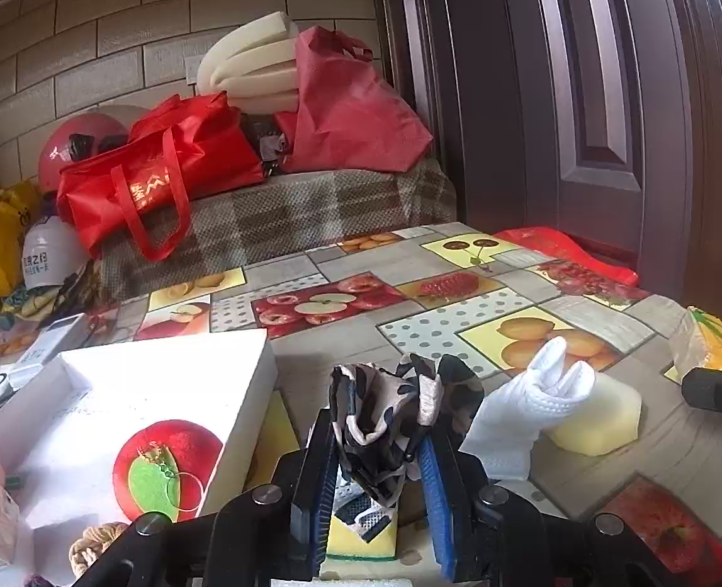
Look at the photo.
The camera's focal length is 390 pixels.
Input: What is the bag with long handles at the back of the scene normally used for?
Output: It is normally used for carrying things.
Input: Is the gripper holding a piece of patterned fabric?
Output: Yes, it is.
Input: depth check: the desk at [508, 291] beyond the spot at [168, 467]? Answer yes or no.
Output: yes
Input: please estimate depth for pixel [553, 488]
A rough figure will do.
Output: 17 centimetres
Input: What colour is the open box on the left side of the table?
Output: The open box is white.
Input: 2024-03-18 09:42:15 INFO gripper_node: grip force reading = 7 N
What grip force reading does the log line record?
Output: The recorded grip force is 7 N.
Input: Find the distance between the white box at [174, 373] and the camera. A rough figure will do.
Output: 30 centimetres
